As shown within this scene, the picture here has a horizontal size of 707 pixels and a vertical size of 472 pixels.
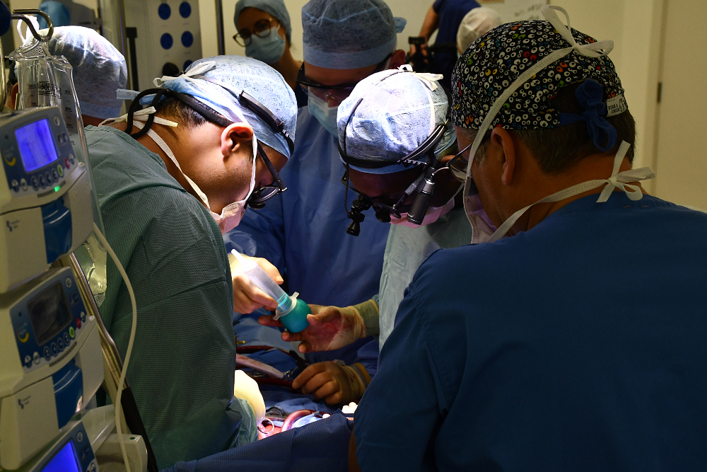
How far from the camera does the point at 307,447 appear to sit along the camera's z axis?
1312mm

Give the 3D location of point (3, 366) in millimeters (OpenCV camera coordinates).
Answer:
(-341, 127, 555)

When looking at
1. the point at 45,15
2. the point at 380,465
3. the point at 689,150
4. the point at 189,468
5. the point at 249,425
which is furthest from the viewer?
the point at 689,150

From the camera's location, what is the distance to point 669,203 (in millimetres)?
1065

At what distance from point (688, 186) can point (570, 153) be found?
196cm

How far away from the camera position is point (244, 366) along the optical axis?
2.03m

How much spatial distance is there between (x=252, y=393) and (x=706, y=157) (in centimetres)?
217

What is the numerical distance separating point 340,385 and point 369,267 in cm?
56

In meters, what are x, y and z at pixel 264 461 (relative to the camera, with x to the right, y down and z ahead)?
(-0.20, 0.50, 1.28)

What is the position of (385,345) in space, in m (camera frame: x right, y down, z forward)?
(0.06, 0.20, 1.03)

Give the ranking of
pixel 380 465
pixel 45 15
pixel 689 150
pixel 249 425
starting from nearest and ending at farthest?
pixel 45 15 → pixel 380 465 → pixel 249 425 → pixel 689 150

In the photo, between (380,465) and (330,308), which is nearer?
(380,465)

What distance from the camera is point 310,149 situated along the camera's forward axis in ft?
8.67

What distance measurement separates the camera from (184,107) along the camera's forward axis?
151 centimetres

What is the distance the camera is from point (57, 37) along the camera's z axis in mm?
2529

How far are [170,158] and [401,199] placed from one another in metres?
0.67

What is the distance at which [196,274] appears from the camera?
3.99 ft

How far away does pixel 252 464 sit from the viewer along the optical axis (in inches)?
49.7

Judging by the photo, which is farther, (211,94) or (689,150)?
(689,150)

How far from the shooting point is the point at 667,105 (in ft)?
8.64

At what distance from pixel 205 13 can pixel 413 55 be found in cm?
136

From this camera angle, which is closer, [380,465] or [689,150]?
[380,465]

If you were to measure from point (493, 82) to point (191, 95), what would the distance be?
831 millimetres
